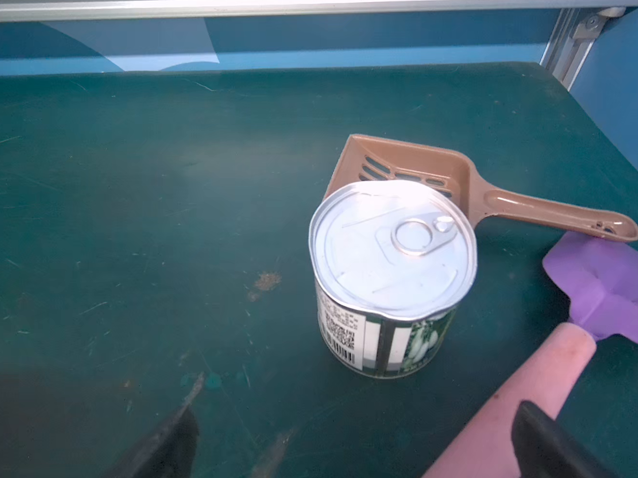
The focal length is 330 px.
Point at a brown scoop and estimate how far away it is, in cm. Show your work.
Position in the image: (474, 187)
Opposite edges: (336, 165), (631, 218)
Apparent span = √((631 − 336)² + (218 − 165)²) = 300 px
True span ≈ 19.9 cm
Distance = focal length × true span / apparent span = 330 × 19.9 / 300 = 21.9 cm
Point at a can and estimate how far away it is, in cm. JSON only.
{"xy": [392, 280], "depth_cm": 14.2}
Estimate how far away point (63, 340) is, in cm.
18.4
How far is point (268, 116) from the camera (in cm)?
33.3
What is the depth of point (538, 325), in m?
0.195
